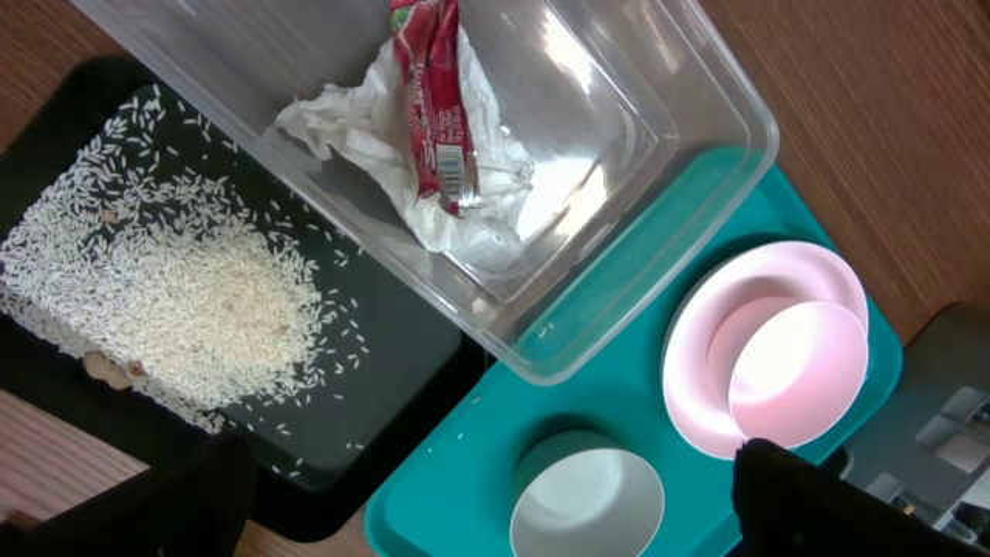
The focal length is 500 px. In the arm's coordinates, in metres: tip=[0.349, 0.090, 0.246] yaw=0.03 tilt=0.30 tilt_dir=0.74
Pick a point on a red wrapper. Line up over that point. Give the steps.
Red wrapper: at (455, 177)
Going straight down, the gripper lands at: (411, 243)
Error right in the image ~ 0.025 m
Error up in the image ~ 0.039 m
Image right, in the arm's axes = (cos(yaw), sin(yaw)) = (cos(0.03), sin(0.03)) = (1.000, 0.030)
Image up, in the arm's axes = (-sin(yaw), cos(yaw)) = (-0.030, 1.000)
Move = error right * image right + error up * image up = 0.025 * (1.000, 0.030) + 0.039 * (-0.030, 1.000) = (0.024, 0.040) m
New position = tip + move = (0.349, 0.090) + (0.024, 0.040) = (0.373, 0.130) m
Distance to move = sqrt(0.024**2 + 0.040**2) = 0.047 m
Lined up before the move (within 0.02 m)? 0.047 >= 0.02, so no
